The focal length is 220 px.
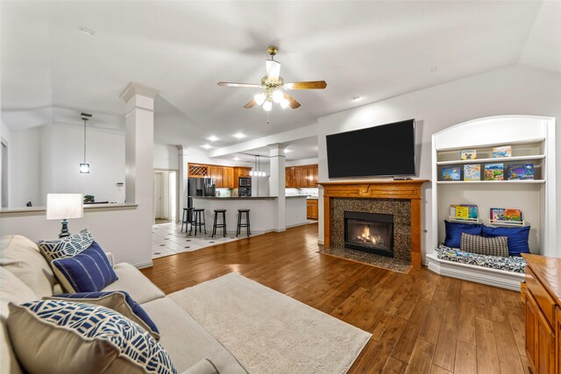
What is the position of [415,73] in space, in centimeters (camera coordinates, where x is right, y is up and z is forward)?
(189, 159, 303)

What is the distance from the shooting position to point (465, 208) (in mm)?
3312

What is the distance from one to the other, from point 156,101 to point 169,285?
3.15 metres

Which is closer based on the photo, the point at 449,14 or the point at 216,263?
the point at 449,14

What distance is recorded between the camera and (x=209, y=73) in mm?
2980

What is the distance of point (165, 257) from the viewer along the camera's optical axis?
4113 mm

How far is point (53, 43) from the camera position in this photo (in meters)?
2.39

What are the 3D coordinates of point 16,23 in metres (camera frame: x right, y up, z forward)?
(-2.53, 1.57, 2.08)

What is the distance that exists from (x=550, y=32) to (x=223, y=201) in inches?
245

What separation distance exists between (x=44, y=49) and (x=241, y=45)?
226 centimetres

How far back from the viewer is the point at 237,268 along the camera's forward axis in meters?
3.47

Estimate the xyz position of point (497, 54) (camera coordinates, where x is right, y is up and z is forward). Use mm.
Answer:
(2634, 1607, 2637)

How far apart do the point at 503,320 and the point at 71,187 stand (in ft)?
26.7

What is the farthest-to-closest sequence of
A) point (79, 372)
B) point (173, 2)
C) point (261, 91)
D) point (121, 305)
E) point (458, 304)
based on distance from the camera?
point (261, 91) > point (458, 304) > point (173, 2) > point (121, 305) > point (79, 372)

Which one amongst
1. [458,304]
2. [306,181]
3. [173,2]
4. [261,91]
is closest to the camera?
[173,2]

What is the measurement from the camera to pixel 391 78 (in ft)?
10.4

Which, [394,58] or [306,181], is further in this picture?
[306,181]

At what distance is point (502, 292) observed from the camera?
8.63 ft

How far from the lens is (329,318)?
2.12 meters

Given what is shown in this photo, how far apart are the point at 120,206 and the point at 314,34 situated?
11.5ft

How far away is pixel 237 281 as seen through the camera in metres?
2.95

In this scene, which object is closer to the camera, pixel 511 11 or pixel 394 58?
pixel 511 11

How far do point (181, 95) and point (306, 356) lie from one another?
3.99 meters
